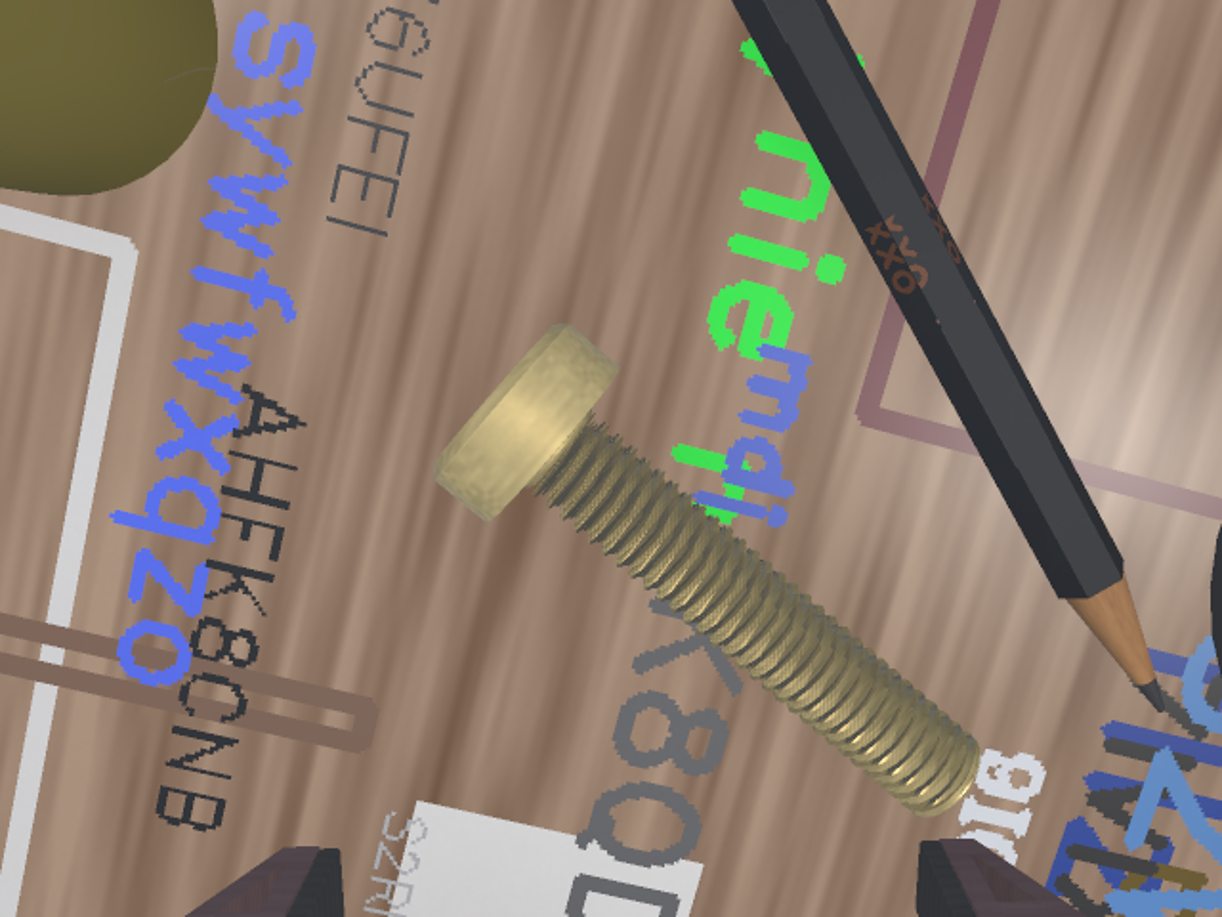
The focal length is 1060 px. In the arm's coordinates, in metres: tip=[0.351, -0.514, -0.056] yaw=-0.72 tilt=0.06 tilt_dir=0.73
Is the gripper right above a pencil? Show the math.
Pencil: at (949, 318)
Spot straight below the gripper: (632, 801)
Gap right in the picture: about 0.035 m
Gap up in the picture: about 0.063 m
Picture right, in the arm's axes = (cos(yaw), sin(yaw)) = (cos(-0.72), sin(-0.72)) = (0.752, -0.659)
Picture up, in the arm's axes = (-sin(yaw), cos(yaw)) = (0.659, 0.752)
Move = gap right * picture right + gap up * picture up = 0.035 * (0.752, -0.659) + 0.063 * (0.659, 0.752) = (0.068, 0.024) m
New position = tip + move = (0.351, -0.514) + (0.068, 0.024) = (0.419, -0.490) m
Distance to move = sqrt(0.068^2 + 0.024^2) = 0.072 m
Lined up (within 0.02 m)? 0.072 >= 0.02, so no
